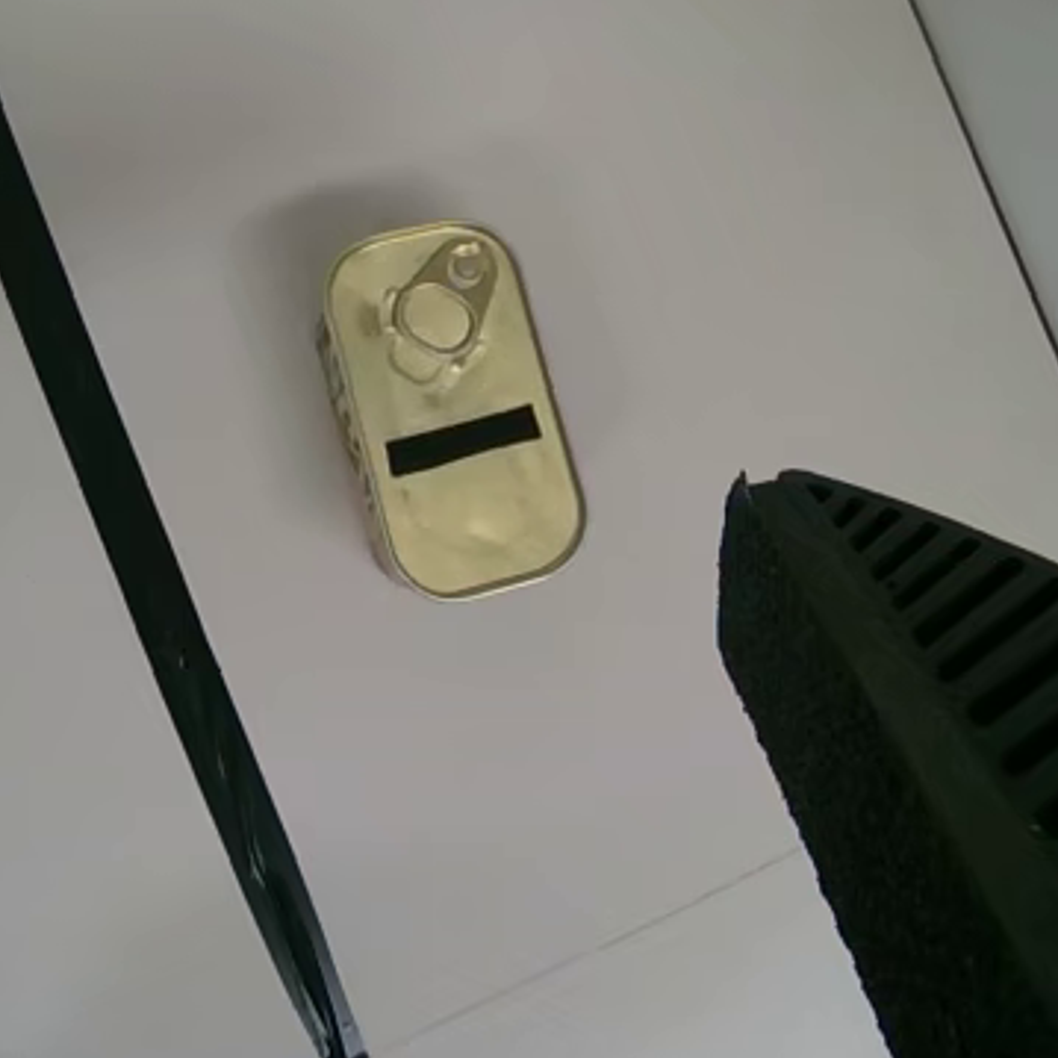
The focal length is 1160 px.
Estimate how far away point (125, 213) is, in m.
0.351
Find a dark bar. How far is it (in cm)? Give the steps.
Position in the image: (464, 440)
Edge pixels: (390, 461), (535, 421)
Span in the image = sqrt((535 - 390)^2 + (461 - 421)^2) = 150 px
True span ≈ 4.1 cm
Depth = focal length * true span / span in the image = 1160 * 4.1 / 150 = 31.7 cm
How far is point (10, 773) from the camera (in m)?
0.330
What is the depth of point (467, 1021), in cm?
34.3
